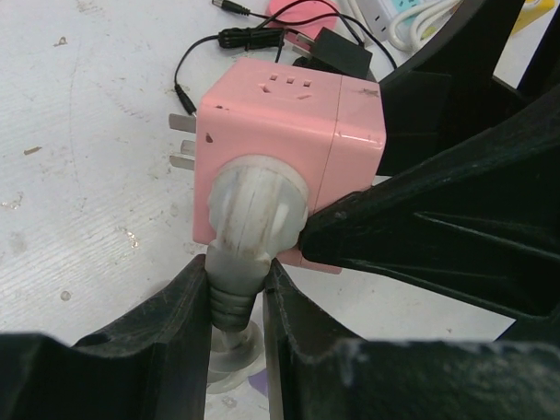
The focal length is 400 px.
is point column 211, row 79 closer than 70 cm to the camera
yes
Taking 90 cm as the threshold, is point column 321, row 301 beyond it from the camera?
no
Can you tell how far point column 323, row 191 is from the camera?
12.9 cm, roughly.
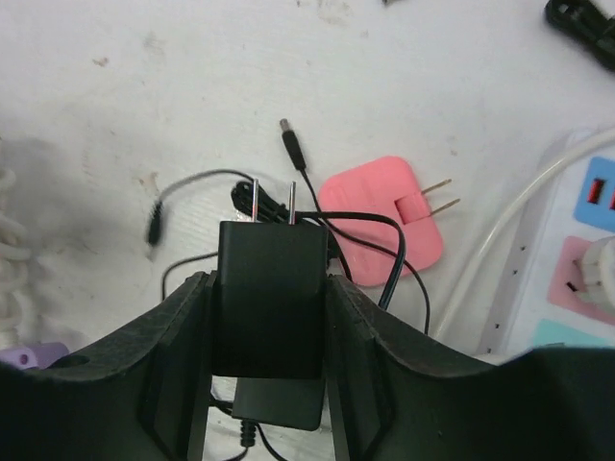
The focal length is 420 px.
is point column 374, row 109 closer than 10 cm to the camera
no
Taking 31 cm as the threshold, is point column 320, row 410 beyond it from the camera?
no
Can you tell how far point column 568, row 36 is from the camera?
25.3 cm, roughly.
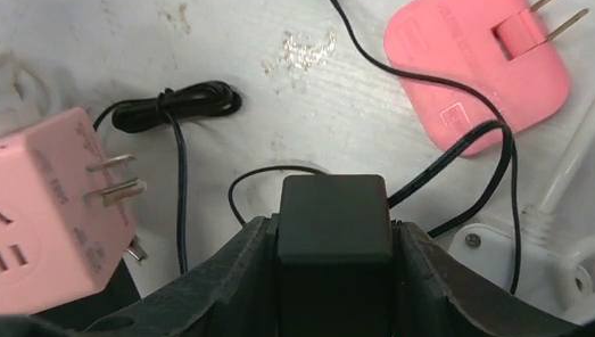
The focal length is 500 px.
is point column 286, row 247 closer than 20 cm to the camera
yes
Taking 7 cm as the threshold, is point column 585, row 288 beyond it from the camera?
yes
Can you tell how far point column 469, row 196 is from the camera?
20.1 cm, roughly.
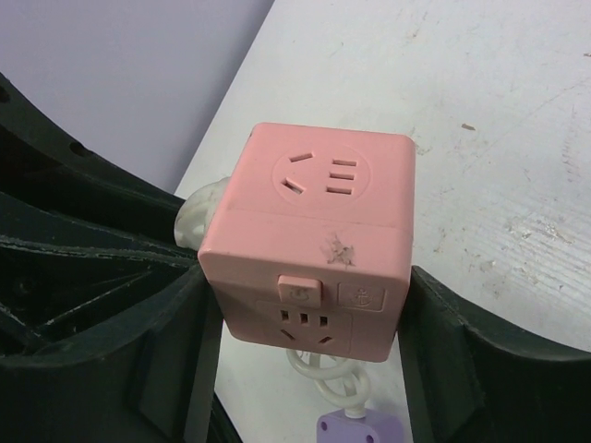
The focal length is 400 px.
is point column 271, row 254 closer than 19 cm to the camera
yes
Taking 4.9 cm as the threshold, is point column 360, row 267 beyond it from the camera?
yes
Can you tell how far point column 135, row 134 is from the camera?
58.9 cm, roughly.
